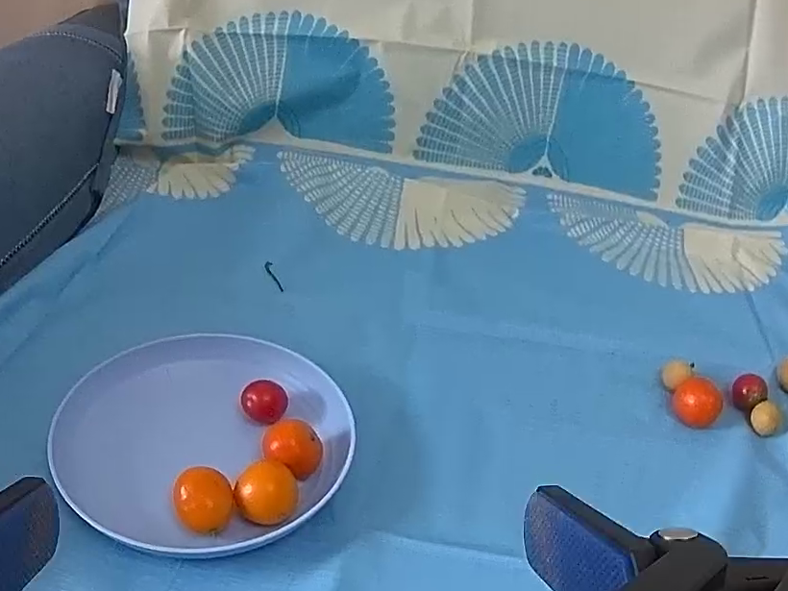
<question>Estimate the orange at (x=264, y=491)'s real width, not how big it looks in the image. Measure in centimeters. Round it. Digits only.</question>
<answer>4</answer>
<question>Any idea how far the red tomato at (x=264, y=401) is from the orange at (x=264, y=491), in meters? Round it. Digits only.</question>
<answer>0.08</answer>
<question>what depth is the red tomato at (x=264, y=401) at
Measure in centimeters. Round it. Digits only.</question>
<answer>47</answer>
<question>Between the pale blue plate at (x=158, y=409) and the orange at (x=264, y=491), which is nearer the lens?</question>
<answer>orange</answer>
